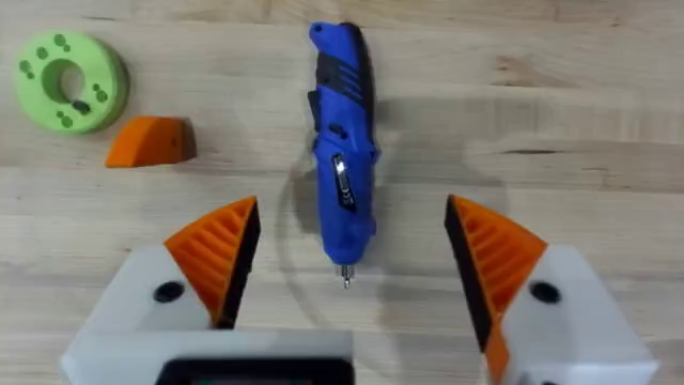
Is the distance from the camera to the blue pen-shaped screwdriver near [342, 160] smaller than the distance from the camera to point [57, 357]? Yes.
How far is point [661, 34] from where the picture was taken? Use a full sentence. The camera's distance to point [661, 34] comes out to 34.4 cm.
depth of point [134, 191]
Use a full sentence. Measured from the camera, point [134, 191] is 36.5 cm away.
The blue pen-shaped screwdriver near [342, 160] is how far from point [134, 191]? Use a full sentence. Point [134, 191] and the blue pen-shaped screwdriver near [342, 160] sit about 20.3 cm from each other.
Please compute the straight-line distance between point [627, 312] and point [515, 32]. Use a full sentence. The 3D distance between point [627, 312] and point [515, 32] comes to 28.3 cm.
Tell me the distance from the viewpoint to point [515, 32]. Use a full sentence. The camera's distance to point [515, 32] comes out to 34.5 cm.
